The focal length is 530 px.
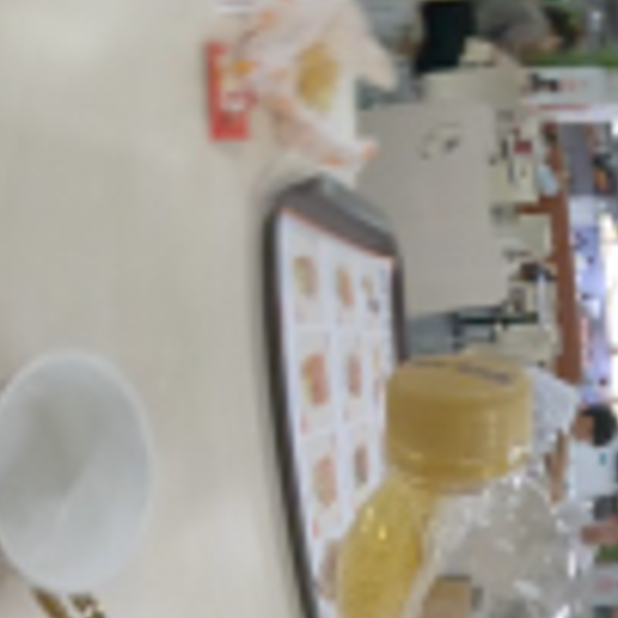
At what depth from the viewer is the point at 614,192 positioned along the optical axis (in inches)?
239.17

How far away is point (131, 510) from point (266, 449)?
19.6cm

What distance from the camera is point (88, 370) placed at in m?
0.18

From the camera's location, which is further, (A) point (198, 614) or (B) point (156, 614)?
(A) point (198, 614)

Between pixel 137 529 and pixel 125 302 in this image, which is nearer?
pixel 137 529

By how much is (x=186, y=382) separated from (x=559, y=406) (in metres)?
2.40

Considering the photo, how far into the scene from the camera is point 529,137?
274.6cm

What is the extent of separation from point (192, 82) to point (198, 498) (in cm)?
27.3

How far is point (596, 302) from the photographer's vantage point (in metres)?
6.12

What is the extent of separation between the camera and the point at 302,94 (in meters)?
0.41

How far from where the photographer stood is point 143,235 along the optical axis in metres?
0.30

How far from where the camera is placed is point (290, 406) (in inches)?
15.72

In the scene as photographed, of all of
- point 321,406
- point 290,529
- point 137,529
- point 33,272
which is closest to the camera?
point 137,529

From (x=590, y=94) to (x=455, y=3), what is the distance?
475.0 centimetres

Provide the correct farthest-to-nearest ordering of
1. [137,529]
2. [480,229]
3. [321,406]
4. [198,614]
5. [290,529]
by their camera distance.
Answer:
[480,229], [321,406], [290,529], [198,614], [137,529]

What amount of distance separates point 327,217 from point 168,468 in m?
0.29

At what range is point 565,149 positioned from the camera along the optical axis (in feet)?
20.68

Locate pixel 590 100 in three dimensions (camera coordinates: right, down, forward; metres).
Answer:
(3.277, -2.908, 5.847)

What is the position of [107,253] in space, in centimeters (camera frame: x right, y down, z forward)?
(-10.9, -3.5, 27.0)

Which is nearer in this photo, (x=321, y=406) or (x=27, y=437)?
(x=27, y=437)

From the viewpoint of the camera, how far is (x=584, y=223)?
6.29m

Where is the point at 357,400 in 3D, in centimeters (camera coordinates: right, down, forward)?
(4.8, 9.1, 52.6)

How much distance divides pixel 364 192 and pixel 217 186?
0.50 m
